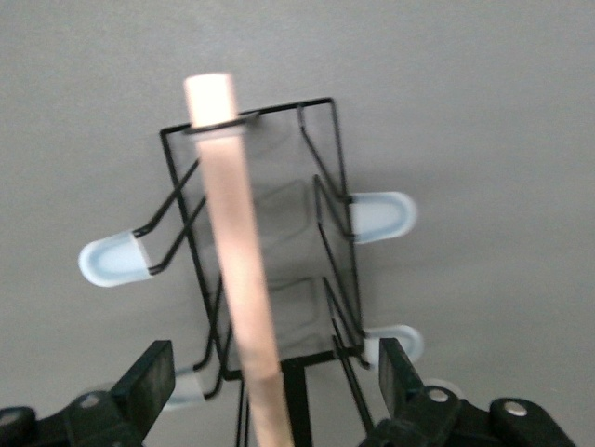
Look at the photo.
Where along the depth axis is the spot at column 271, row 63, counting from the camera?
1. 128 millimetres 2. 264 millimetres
2. 264 millimetres
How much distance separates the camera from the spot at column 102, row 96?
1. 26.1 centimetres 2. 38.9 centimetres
1. 26.1 centimetres
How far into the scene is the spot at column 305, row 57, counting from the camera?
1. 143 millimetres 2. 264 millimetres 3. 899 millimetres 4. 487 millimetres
2. 264 millimetres
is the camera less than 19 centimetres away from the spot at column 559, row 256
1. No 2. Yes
1. No
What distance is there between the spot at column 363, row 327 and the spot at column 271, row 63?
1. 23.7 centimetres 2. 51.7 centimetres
1. 23.7 centimetres
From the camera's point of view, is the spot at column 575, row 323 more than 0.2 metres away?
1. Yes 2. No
1. Yes
